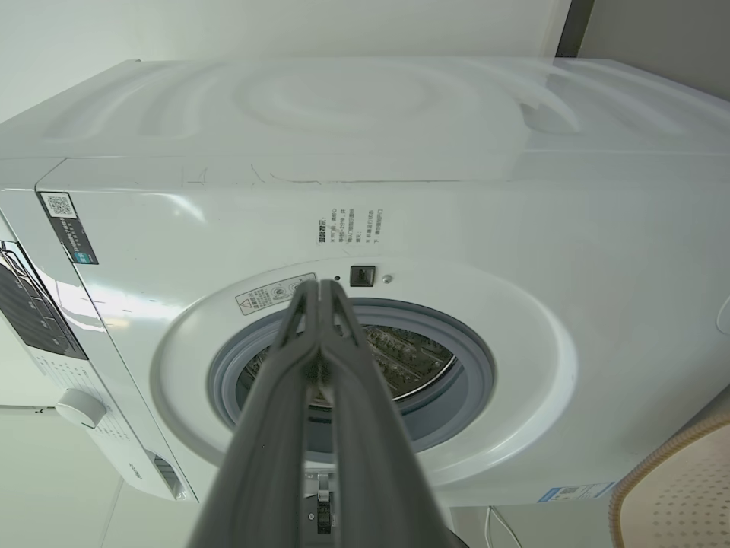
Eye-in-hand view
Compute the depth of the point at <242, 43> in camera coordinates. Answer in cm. About 68.6 cm.
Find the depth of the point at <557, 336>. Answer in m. About 0.412 m.
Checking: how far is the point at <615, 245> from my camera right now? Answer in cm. About 32.9 cm.
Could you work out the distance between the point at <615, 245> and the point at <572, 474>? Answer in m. About 0.461 m.
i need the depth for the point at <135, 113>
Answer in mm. About 361 mm.
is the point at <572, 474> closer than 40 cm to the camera No.
